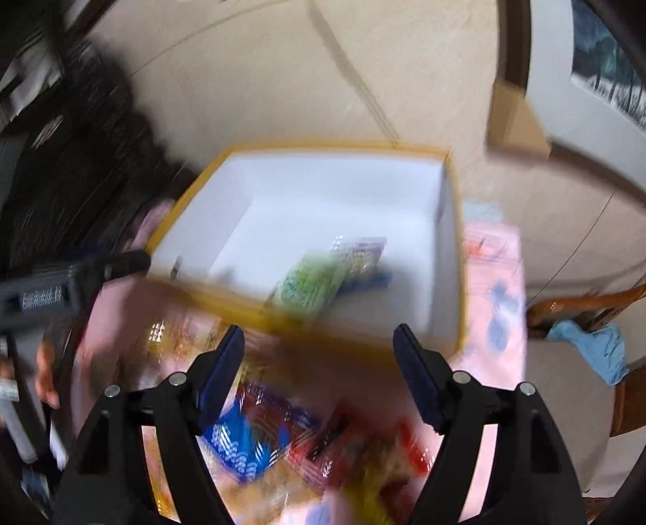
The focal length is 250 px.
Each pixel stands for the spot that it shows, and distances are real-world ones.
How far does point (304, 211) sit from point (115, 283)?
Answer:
42.7 cm or so.
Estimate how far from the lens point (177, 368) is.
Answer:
27.5 cm from the camera.
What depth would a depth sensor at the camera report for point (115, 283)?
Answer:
39.0 cm, roughly.
